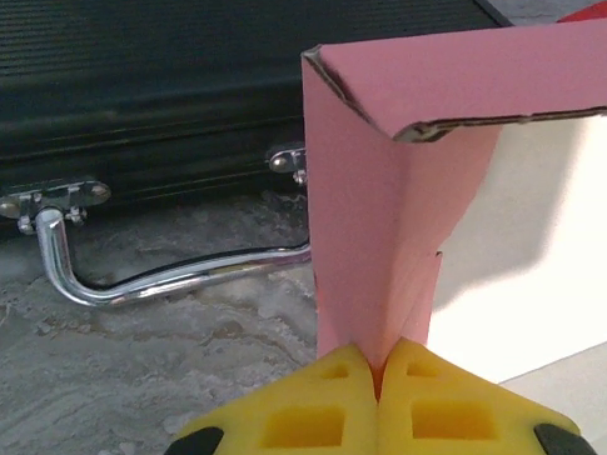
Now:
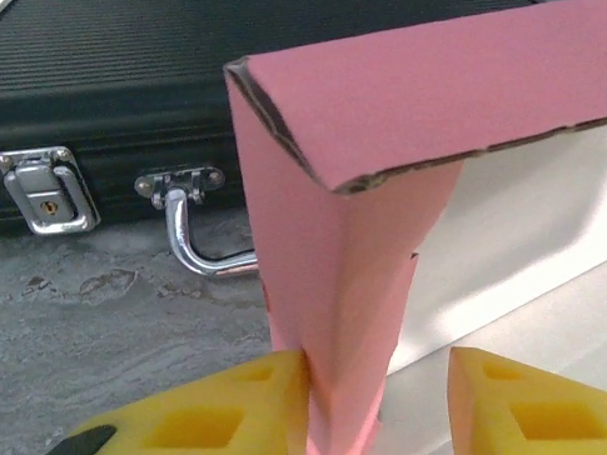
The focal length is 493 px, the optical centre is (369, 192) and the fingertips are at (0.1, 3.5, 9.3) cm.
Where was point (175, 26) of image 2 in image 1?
out of view
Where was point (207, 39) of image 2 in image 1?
[78, 14]
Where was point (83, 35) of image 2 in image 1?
out of view
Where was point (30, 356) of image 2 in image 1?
out of view
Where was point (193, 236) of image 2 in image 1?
[76, 260]
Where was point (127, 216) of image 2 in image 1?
out of view
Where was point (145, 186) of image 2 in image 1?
[9, 207]
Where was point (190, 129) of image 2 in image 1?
[67, 139]
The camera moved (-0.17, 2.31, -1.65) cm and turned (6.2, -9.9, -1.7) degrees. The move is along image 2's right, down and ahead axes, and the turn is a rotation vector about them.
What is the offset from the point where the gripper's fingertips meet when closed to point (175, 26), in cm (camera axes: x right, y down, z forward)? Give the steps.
Same point in image 1: out of view, so can't triangulate
Estimated depth ≈ 23.6 cm
Right of the camera = (x − centre x) × depth / focal length = (175 − 369) × 23.6 / 493 = -9.3 cm
Down from the camera = (y − centre y) × depth / focal length = (26 − 192) × 23.6 / 493 = -7.9 cm
Offset = (right, down, depth) − fingertips = (-9.3, -7.9, 23.6) − (0.1, 3.5, 9.3) = (-9.4, -11.4, 14.3) cm
Between the fingers? no
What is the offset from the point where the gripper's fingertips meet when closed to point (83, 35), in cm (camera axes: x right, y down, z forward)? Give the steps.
Same point in image 1: out of view, so can't triangulate
Estimated depth ≈ 22.8 cm
Right of the camera ≈ -13.4 cm
Down from the camera ≈ -7.3 cm
Offset = (right, down, depth) − fingertips = (-13.4, -7.3, 22.8) − (0.1, 3.5, 9.3) = (-13.5, -10.8, 13.5) cm
Between the fingers? no
